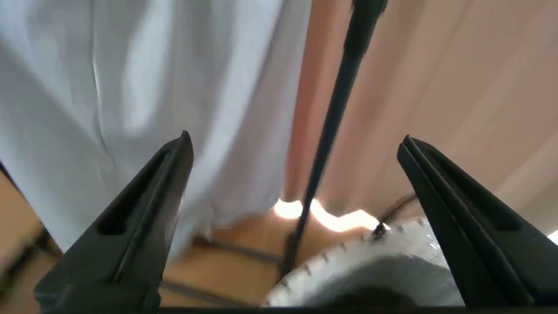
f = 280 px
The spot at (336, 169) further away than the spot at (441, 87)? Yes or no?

yes

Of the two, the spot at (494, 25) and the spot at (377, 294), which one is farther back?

the spot at (377, 294)

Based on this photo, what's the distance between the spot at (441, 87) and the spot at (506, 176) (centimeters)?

31.6 cm

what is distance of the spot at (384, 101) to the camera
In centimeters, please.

71.9 cm

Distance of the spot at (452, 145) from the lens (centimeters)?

73.9 cm

